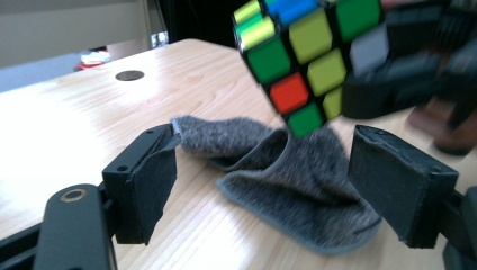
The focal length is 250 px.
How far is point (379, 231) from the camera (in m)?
0.21
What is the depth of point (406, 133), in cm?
33.4
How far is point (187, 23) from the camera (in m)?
1.42
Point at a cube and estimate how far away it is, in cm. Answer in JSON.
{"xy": [304, 55], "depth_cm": 9.5}
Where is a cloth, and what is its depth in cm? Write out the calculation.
Location: (304, 190)
Opposite edges: (208, 120), (379, 223)
Size in pixels = √((379 - 208)² + (223 - 120)²) = 200 px
True size ≈ 17.5 cm
Distance from the camera = focal length × true size / size in pixels = 250 × 17.5 / 200 = 21.9 cm
